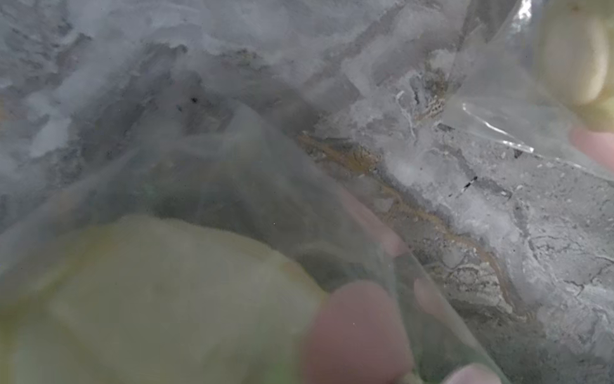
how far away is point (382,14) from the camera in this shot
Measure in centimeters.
13.0 centimeters

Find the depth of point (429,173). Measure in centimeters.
14.3 centimeters

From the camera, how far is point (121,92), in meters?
0.128 meters

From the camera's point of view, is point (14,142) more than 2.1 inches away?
Yes

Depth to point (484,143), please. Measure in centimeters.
14.3 centimeters

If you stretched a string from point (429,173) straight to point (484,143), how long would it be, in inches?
0.9 inches

